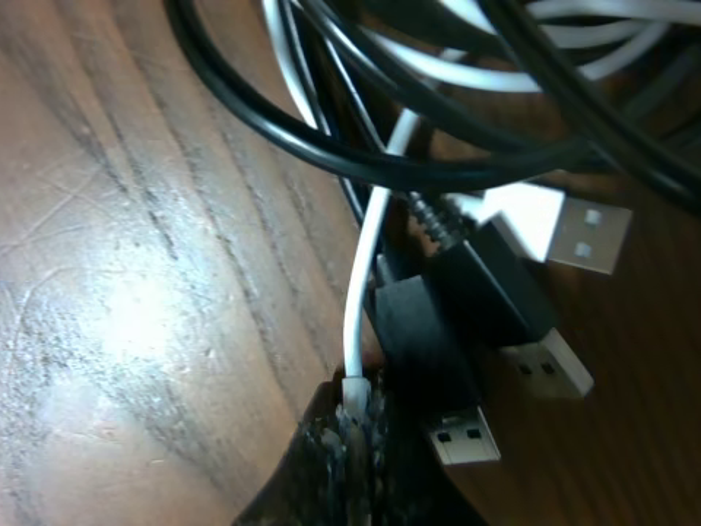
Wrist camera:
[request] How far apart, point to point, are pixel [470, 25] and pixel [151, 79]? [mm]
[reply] 62
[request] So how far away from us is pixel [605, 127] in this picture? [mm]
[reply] 65
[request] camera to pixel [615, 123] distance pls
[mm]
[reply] 64
